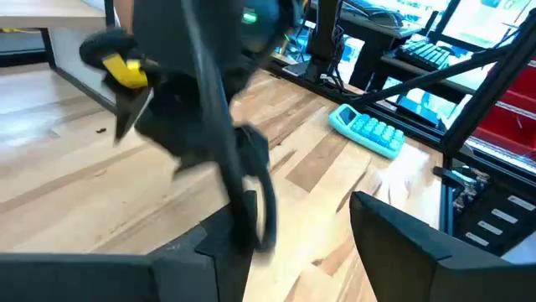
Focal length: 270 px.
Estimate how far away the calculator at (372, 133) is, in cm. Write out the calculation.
Real span ≈ 15.3 cm
Edges: (331, 113), (400, 147)
Span in pixels = √((400 − 331)² + (147 − 113)²) = 77 px
Depth = focal length × real span / span in pixels = 270 × 15.3 / 77 = 53.6 cm
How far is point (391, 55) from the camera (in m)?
1.062
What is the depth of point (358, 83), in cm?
116.3
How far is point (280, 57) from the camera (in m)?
0.818
